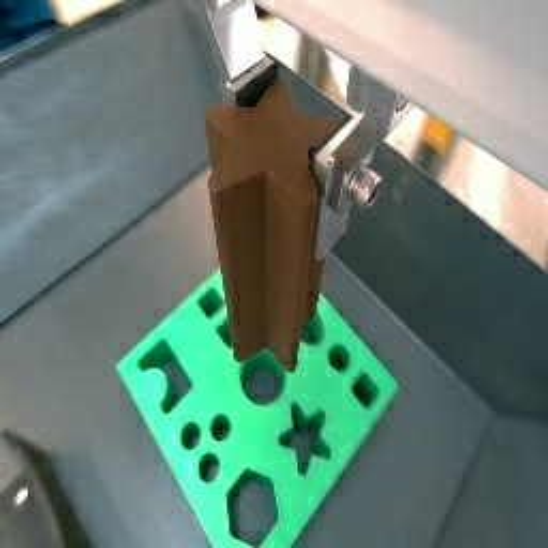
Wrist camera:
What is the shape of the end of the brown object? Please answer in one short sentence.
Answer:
The end of the brown object is shaped like a star.
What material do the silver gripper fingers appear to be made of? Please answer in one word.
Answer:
Metal
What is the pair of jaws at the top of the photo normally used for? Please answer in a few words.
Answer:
Gripping and holding objects
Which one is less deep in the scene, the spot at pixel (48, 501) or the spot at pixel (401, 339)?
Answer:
The spot at pixel (48, 501) sits closer.
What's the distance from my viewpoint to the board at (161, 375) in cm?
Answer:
It's roughly 38.4 cm from the lens.
